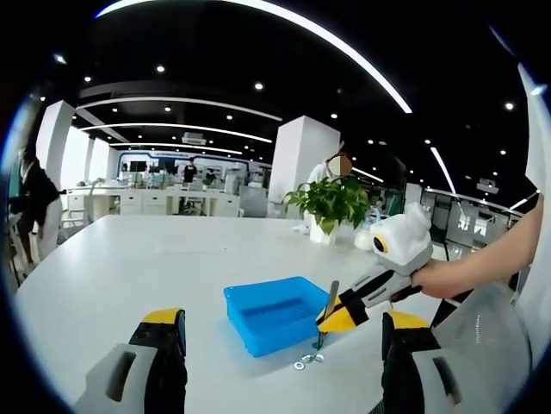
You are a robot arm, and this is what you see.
Query: Kindly provide the distance between pixel (x=195, y=90) and the blue container located at (x=274, y=335). In meters, please. Tell me briefly.
Result: Estimated: 3.58 meters.
Query: What is the Euclidean distance between pixel (x=233, y=186) and pixel (x=256, y=161)? In meters, please. Tell me briefly.
Result: They're about 2.01 meters apart.
Query: Quick one: depth of the blue container located at (x=274, y=335)? In meters, please. Tell me briefly.
Result: Depth: 0.20 meters.
Query: between pixel (x=296, y=178) and pixel (x=318, y=248) which is further from camera
Tell me briefly.
Result: Pixel (x=296, y=178) is farther.
Query: Is distance camera to pixel (x=233, y=186) smaller than 5 meters? True or false?
Result: true
